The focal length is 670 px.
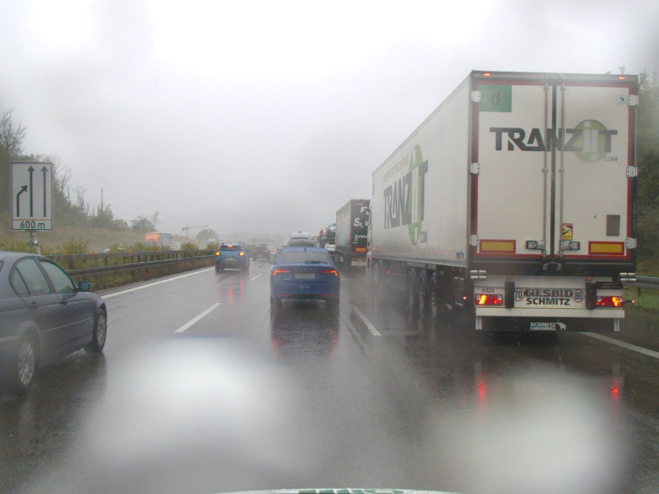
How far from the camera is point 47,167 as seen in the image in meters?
20.1

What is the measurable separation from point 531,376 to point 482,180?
324 centimetres

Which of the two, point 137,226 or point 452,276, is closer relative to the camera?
point 452,276

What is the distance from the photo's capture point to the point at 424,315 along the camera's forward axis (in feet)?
33.5

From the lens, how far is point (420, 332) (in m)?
10.1

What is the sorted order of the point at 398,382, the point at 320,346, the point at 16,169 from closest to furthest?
the point at 398,382 < the point at 320,346 < the point at 16,169

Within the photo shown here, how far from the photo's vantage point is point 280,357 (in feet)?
51.1

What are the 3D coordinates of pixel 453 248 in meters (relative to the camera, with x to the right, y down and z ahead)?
(1.89, 0.01, 10.20)

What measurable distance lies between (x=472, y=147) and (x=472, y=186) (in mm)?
566

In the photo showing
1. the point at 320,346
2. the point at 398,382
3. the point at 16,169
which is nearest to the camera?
the point at 398,382

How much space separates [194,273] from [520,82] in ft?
90.9

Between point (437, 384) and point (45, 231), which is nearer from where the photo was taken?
point (437, 384)

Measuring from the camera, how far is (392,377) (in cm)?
1010

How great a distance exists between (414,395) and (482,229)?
2.60 meters

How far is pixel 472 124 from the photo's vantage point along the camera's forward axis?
10.0m

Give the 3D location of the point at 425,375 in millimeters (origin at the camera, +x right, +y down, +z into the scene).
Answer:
(1445, 1853, 10090)

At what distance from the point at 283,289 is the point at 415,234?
6.12 metres

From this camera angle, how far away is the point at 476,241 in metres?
10.1

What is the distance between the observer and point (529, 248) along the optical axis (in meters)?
10.2

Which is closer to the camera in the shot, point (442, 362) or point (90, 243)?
point (442, 362)

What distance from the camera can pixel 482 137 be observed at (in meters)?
10.1

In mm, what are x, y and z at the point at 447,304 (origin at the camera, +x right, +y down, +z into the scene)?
(1799, 828, 10165)

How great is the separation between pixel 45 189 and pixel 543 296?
619 inches
